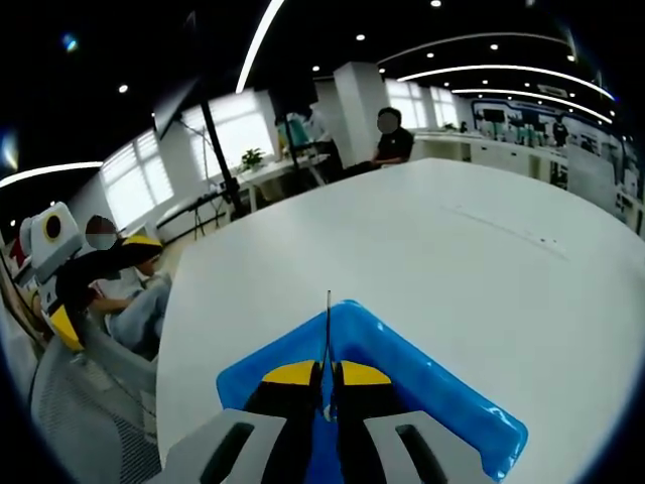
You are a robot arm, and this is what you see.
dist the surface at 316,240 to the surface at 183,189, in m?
3.881 m

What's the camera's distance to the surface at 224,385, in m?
0.115 m

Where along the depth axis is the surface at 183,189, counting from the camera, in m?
3.068 m

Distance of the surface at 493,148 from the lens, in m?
1.521 m

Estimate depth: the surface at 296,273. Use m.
0.308 m

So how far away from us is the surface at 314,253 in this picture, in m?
0.347 m

